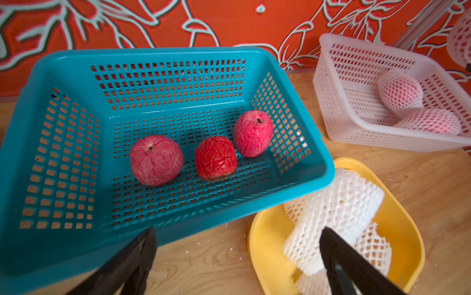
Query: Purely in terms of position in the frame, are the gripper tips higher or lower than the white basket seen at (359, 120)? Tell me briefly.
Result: The gripper tips are lower in the frame.
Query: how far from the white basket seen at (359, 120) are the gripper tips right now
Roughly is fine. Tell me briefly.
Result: 28cm away.
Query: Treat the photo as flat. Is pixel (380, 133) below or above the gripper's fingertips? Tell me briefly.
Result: In the photo, pixel (380, 133) is above the gripper's fingertips.
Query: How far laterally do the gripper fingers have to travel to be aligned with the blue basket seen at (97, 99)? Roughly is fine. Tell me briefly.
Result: Estimate: 23cm left.
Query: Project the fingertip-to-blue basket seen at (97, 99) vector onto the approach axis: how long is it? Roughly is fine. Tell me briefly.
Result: 21cm in the pointing direction.
